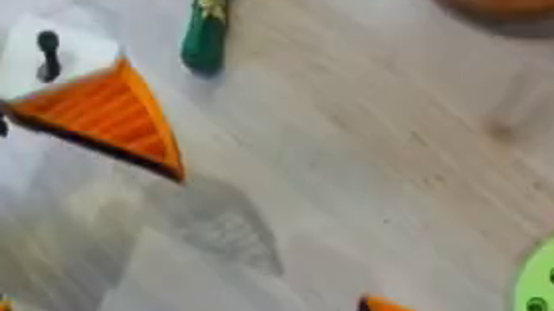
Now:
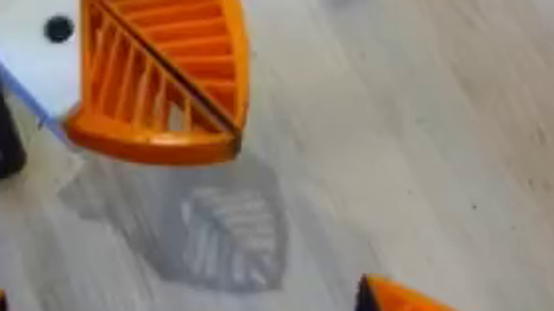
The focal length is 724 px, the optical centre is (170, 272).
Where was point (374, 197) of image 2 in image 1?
[300, 247]
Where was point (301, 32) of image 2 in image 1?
[185, 132]
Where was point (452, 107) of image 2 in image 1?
[334, 144]
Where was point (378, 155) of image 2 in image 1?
[290, 210]
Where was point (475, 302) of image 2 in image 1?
[422, 303]
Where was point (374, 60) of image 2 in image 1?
[254, 131]
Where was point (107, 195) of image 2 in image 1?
out of view
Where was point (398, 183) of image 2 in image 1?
[315, 227]
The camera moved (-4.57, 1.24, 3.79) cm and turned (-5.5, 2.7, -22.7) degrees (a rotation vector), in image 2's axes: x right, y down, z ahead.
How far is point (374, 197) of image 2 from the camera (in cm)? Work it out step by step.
Same point in image 1: (300, 247)
Lens distortion: small
With the camera's turn undone = (300, 247) rotated by (5.5, -2.7, 22.7) degrees = (280, 225)
Shift in x = 280 − 374 = -94 px
Pixels from centre = 280 − 170 = 110 px
Depth = (focal length × move right − pixels from centre × move ahead) / shift = (724 × (-4.57) − 110 × 3.79) / (-94) = (-3308.68 − 416.9) / (-94) = -3725.58 / (-94) = 39.6 cm
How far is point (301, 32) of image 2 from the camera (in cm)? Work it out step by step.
Same point in image 1: (185, 132)
Lens distortion: small
With the camera's turn undone = (185, 132) rotated by (5.5, -2.7, 22.7) degrees = (219, 71)
Shift in x = 219 − 301 = -82 px
Pixels from centre = 219 − 170 = 49 px
Depth = (focal length × move right − pixels from centre × move ahead) / shift = (724 × (-4.57) − 49 × 3.79) / (-82) = (-3308.68 − 185.71) / (-82) = -3494.39 / (-82) = 42.6 cm
